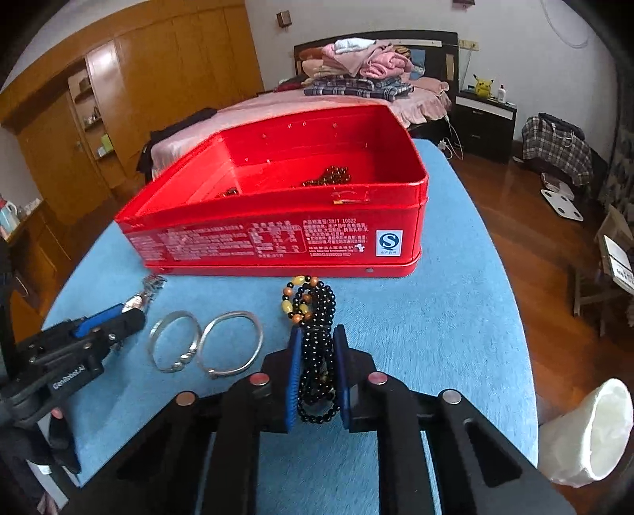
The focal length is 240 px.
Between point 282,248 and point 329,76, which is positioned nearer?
point 282,248

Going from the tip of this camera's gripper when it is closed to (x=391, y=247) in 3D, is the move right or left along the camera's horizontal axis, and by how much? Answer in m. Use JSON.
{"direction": "right", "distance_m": 0.041}

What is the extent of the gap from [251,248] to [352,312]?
0.074m

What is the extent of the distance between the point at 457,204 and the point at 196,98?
342.0 centimetres

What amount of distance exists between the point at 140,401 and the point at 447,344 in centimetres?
19.7

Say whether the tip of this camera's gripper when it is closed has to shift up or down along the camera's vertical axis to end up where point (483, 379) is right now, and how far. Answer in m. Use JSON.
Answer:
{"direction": "down", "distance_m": 0.021}

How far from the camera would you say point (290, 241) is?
0.464 ft

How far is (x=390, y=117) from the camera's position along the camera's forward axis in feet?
0.696

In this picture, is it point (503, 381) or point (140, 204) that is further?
point (140, 204)

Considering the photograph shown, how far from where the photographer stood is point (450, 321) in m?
0.125

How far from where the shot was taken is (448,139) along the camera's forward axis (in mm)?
1437

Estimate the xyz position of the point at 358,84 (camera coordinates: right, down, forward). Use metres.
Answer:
(0.216, -0.961, 0.978)

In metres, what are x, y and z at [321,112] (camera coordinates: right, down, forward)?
(0.006, -0.202, 0.265)

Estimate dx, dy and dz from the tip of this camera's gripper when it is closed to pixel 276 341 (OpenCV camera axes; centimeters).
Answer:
(-2.5, 0.5, 0.7)

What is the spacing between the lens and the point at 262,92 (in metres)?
2.635

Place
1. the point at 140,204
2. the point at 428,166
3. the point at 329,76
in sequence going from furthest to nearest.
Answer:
1. the point at 329,76
2. the point at 428,166
3. the point at 140,204

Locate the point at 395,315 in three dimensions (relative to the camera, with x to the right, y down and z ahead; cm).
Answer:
(4.6, 2.6, 13.5)

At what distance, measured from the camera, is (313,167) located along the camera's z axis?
0.288m

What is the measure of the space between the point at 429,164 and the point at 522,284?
76.4 centimetres

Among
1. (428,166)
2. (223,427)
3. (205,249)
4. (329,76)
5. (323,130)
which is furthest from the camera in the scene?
(329,76)

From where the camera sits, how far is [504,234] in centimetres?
84.4

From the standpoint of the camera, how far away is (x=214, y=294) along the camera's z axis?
0.169 metres

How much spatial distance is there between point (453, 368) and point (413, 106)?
1504 millimetres

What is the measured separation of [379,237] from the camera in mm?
130

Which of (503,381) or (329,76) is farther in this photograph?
(329,76)

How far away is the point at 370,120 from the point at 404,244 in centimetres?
21.9

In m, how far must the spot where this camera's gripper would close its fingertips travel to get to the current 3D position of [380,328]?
0.035
